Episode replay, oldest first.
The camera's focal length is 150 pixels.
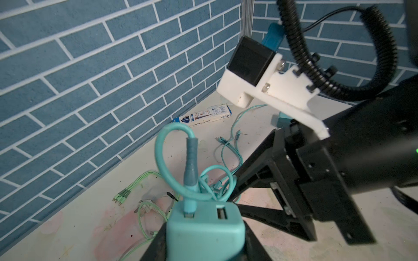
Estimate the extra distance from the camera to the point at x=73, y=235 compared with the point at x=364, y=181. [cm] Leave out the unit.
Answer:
24.9
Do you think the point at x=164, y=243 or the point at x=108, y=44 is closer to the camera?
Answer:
point at x=164, y=243
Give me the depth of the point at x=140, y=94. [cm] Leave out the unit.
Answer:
42.9
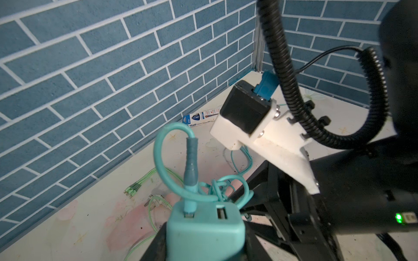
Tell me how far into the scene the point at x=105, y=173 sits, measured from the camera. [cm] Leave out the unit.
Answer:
45.9
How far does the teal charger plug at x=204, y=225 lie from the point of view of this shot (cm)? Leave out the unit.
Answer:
7.2
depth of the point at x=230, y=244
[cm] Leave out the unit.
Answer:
7.1
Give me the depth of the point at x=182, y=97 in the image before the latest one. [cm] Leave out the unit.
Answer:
54.4
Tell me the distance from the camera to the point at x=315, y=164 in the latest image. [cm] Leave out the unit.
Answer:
12.2
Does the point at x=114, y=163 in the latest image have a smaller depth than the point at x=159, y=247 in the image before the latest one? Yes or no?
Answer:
No
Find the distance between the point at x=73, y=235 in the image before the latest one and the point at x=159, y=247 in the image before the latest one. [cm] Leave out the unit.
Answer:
42.2
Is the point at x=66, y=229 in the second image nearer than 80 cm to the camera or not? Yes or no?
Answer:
Yes
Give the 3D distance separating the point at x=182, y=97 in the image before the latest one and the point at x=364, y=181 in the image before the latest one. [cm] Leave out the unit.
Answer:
51.7
